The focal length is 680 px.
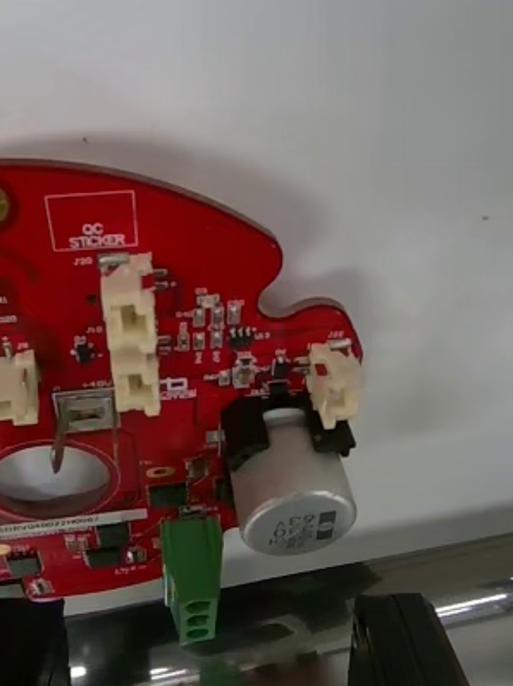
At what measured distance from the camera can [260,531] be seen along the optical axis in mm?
90

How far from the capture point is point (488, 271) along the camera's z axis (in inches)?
4.08

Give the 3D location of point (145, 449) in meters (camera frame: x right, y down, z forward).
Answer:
(-0.016, 0.016, 0.100)

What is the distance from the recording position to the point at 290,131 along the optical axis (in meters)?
0.09

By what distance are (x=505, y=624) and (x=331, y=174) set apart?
3.86 inches

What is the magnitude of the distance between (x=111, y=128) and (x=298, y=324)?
0.03 meters

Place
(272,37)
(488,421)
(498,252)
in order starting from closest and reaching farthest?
(272,37)
(498,252)
(488,421)

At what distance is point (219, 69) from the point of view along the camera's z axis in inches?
3.13

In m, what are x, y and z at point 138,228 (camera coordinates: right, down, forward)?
(-0.013, -0.013, 0.073)

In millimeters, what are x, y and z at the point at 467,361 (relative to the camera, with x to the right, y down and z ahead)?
(34, 3, 113)

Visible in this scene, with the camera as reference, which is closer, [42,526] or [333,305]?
[333,305]

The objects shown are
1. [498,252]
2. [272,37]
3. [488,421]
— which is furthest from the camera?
[488,421]

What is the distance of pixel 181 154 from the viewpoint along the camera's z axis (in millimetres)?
85

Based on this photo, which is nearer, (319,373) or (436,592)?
(319,373)

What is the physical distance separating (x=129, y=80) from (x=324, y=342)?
0.04 meters

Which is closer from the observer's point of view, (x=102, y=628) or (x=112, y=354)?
(x=112, y=354)

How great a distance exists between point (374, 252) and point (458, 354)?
0.03 metres

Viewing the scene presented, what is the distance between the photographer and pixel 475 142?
0.09 metres

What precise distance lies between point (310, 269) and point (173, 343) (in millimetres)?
24

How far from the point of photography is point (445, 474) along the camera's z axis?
129 mm

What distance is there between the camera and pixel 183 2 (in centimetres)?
7.5

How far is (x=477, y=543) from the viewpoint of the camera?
0.14m

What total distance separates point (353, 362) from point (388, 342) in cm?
1.8
